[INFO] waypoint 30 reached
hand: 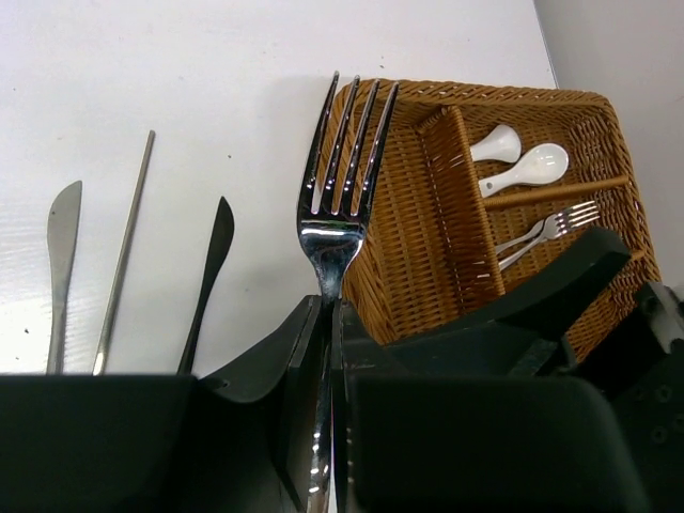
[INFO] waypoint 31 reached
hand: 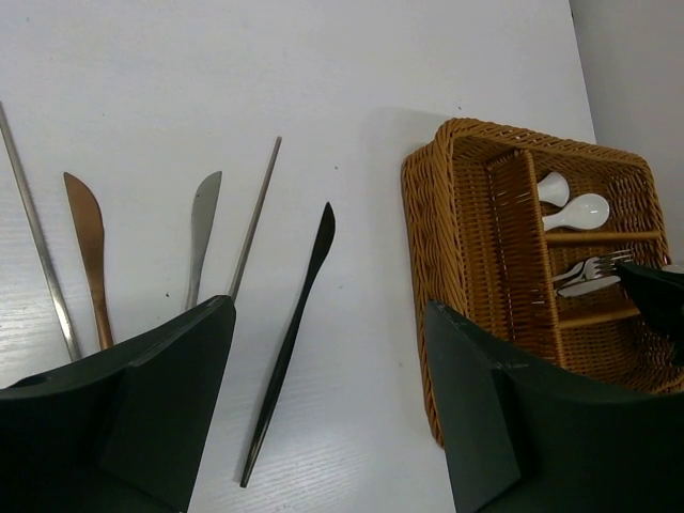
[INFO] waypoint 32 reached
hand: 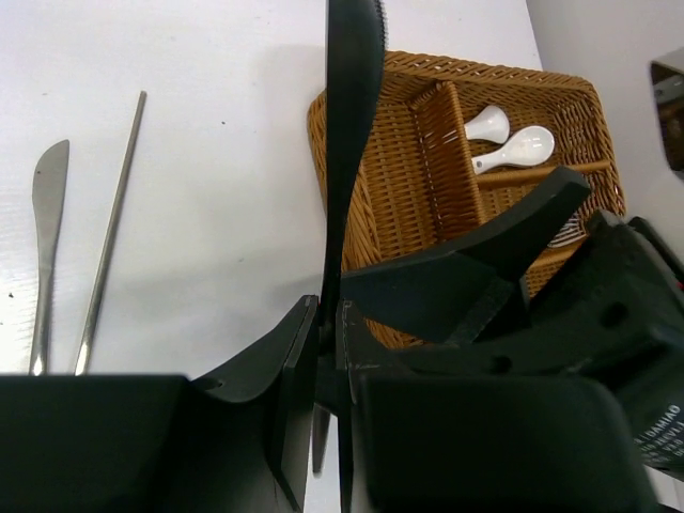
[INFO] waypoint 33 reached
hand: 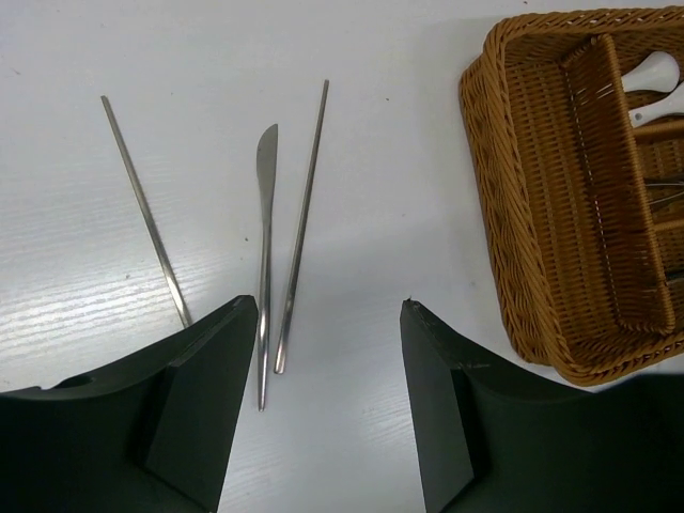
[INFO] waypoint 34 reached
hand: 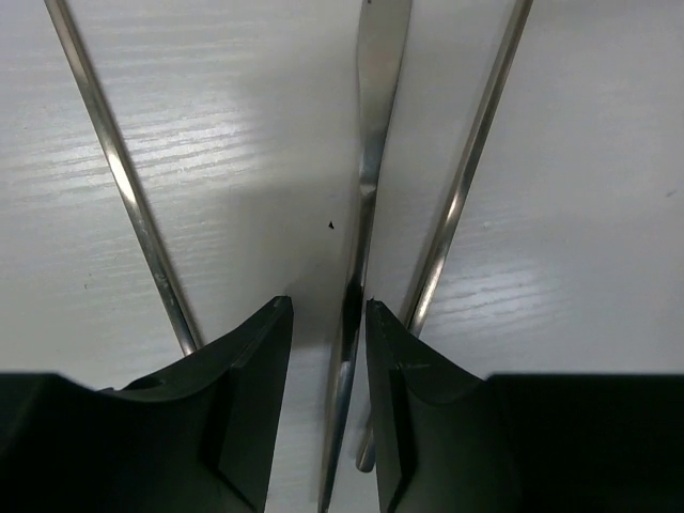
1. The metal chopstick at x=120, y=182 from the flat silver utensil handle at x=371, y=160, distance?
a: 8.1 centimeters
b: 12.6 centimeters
a
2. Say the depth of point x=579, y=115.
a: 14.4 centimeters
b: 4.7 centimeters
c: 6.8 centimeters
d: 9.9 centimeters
a
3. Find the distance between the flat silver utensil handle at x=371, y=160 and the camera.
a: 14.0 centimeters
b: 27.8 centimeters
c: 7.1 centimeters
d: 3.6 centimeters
a
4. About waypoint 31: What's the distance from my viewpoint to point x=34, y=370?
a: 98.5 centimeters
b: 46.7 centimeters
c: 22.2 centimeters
c
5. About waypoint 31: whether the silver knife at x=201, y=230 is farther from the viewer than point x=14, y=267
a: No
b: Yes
b
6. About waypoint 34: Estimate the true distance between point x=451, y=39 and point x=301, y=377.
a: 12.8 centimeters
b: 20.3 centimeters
a
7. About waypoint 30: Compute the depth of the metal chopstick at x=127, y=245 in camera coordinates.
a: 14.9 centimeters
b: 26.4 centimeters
b
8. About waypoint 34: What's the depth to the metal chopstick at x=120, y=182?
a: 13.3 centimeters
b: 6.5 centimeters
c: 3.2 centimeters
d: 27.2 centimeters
a
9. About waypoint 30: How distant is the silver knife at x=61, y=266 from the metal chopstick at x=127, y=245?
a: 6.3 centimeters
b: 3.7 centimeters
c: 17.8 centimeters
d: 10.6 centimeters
b
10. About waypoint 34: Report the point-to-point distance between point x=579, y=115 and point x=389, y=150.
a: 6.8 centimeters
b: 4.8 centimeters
a
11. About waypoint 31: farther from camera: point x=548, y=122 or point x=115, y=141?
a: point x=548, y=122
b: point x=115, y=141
a
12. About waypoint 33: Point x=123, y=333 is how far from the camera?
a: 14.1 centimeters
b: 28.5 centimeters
b
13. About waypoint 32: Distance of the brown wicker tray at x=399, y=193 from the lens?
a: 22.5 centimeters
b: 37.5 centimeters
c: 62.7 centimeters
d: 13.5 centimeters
b
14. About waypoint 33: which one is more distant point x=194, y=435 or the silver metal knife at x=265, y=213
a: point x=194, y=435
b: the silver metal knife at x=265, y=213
b
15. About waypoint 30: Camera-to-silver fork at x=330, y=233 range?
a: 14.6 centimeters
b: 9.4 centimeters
a
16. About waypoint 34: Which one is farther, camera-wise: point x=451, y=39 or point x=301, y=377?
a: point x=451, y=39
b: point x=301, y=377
b
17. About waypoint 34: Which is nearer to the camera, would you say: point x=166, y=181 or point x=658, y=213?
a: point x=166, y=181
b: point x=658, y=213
a
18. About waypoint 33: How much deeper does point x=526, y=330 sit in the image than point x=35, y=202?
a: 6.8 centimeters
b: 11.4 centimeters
a
